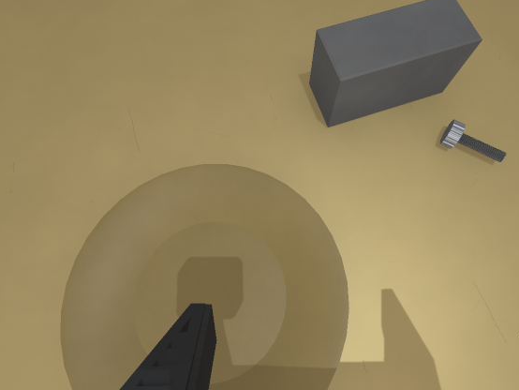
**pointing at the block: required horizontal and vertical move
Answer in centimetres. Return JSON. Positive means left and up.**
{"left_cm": -3.8, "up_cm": 5.0}

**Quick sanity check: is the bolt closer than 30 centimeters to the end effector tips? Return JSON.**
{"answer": true}

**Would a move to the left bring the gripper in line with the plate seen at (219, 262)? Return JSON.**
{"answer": true}

